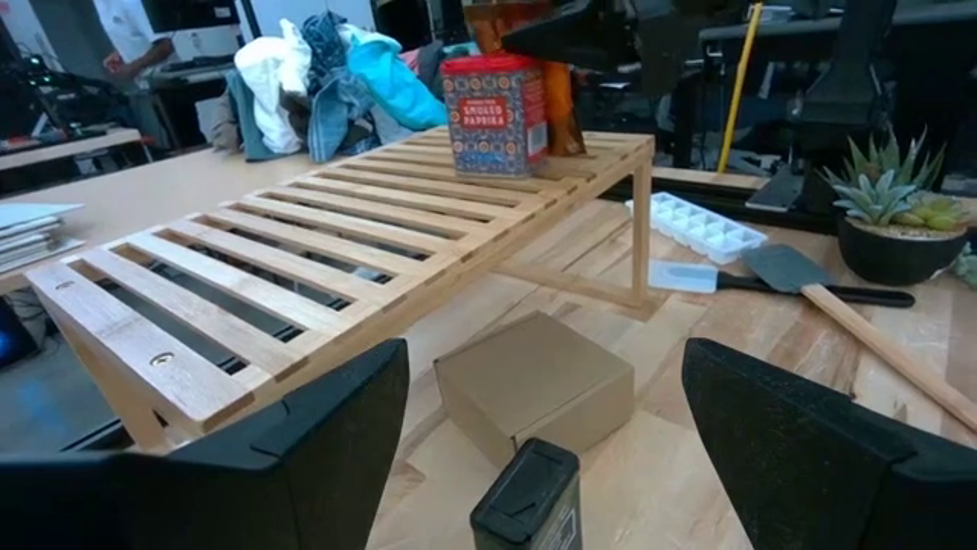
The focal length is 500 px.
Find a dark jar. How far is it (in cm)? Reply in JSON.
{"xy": [525, 497], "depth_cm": 23.5}
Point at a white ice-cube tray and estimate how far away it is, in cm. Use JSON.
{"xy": [695, 229], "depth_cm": 63.1}
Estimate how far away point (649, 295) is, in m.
0.536
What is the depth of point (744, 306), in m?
0.497
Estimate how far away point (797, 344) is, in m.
0.437
